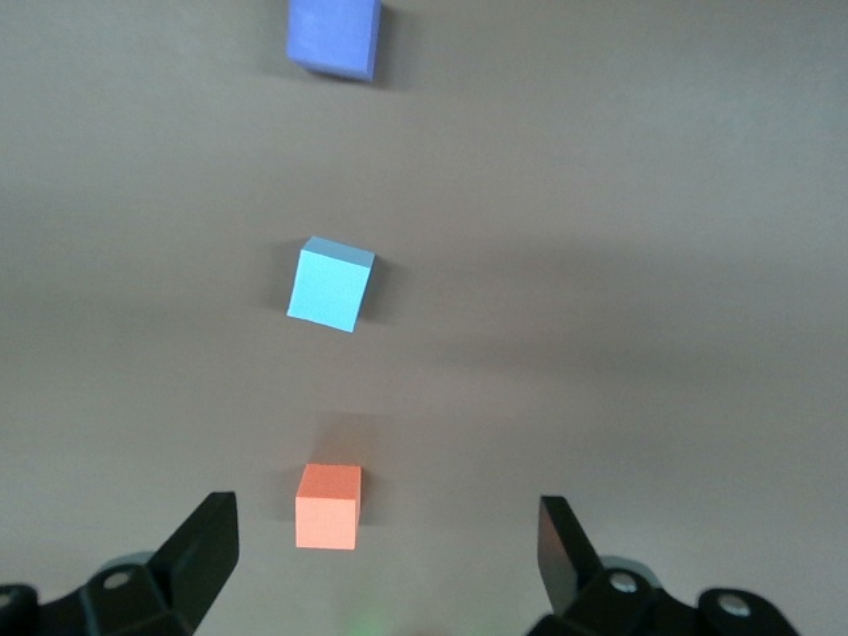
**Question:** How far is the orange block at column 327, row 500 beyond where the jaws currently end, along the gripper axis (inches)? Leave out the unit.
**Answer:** 13.1

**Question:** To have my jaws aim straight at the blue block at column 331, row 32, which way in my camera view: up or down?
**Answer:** up

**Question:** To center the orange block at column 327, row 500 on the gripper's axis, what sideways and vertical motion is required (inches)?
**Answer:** left: 3.4 / down: 6.3

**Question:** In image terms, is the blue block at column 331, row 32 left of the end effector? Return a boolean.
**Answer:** True

